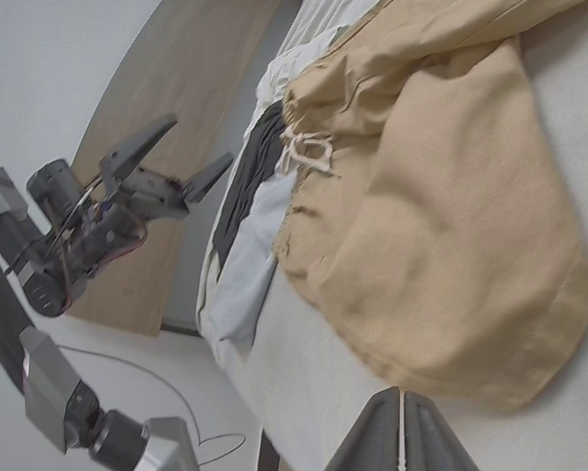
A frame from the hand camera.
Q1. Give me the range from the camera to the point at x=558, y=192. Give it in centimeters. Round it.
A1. 9

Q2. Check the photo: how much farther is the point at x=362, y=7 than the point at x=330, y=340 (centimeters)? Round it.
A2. 19

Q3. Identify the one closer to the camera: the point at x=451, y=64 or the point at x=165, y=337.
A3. point at x=451, y=64

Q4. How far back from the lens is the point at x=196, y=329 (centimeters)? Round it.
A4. 100

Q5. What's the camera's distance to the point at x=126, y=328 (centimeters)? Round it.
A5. 91

